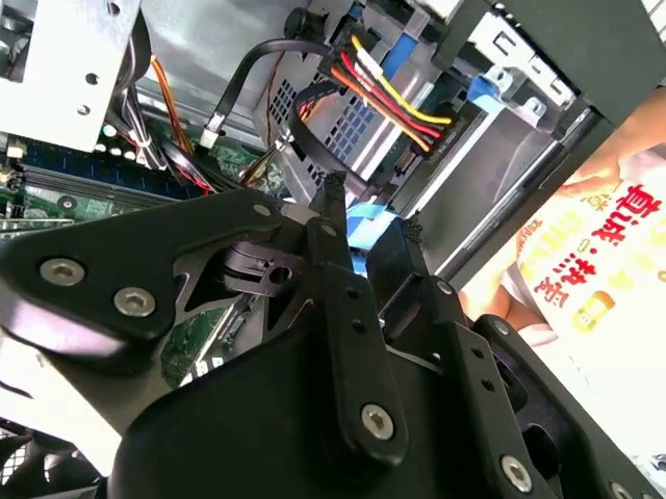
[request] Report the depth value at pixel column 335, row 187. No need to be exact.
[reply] 15 centimeters, roughly.
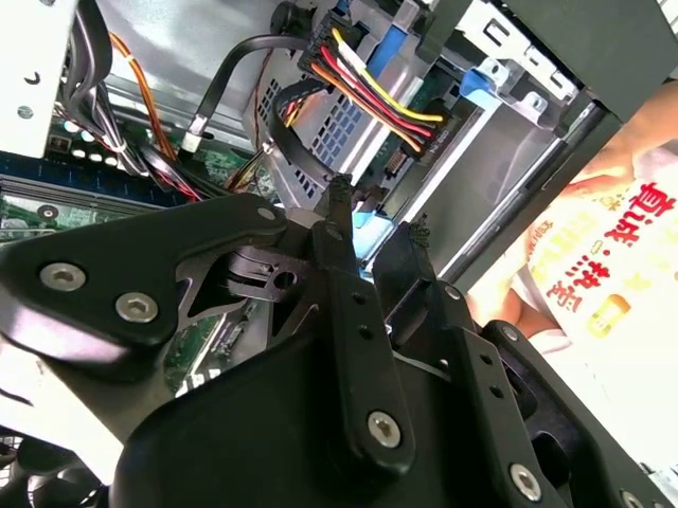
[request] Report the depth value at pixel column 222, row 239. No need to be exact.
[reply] 9 centimeters, roughly.
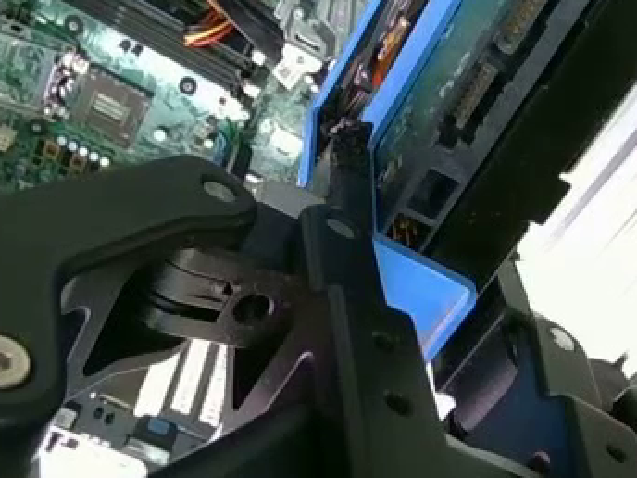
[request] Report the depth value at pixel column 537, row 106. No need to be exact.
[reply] 12 centimeters, roughly.
